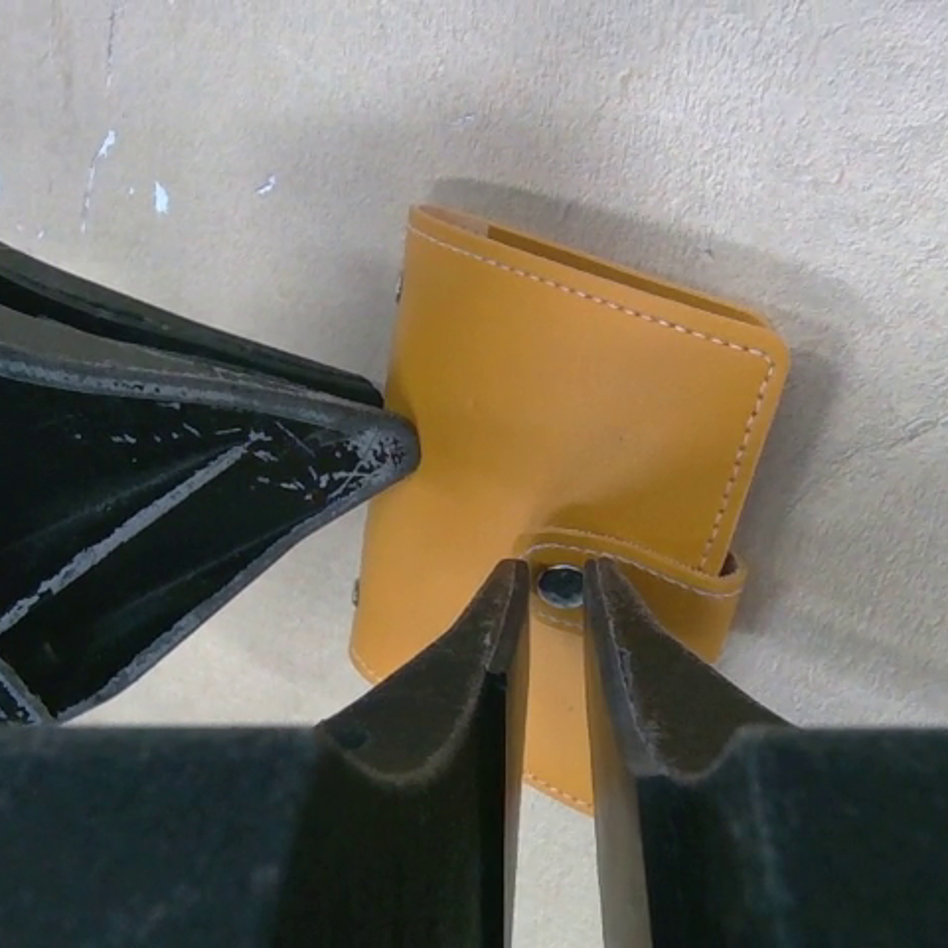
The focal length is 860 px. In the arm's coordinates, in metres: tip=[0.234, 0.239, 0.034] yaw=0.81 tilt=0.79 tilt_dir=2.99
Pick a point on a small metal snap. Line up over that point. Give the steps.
Small metal snap: at (561, 577)
Spot straight below the gripper: (573, 563)
Gap right in the image ≈ -0.002 m
Gap up in the image ≈ -0.003 m
Image right, in the arm's axes = (cos(yaw), sin(yaw)) = (cos(0.81), sin(0.81)) = (0.689, 0.724)
Image up, in the arm's axes = (-sin(yaw), cos(yaw)) = (-0.724, 0.689)
Move = gap right · image right + gap up · image up = -0.002 · (0.689, 0.724) + (-0.003) · (-0.724, 0.689) = (0.001, -0.004) m
Goal = tip + move = (0.234, 0.239) + (0.001, -0.004) = (0.235, 0.235) m
Length of the move = √(0.001² + (-0.004)²) = 0.004 m
Lined up before the move (within 0.02 m)? 0.004 < 0.02, so yes
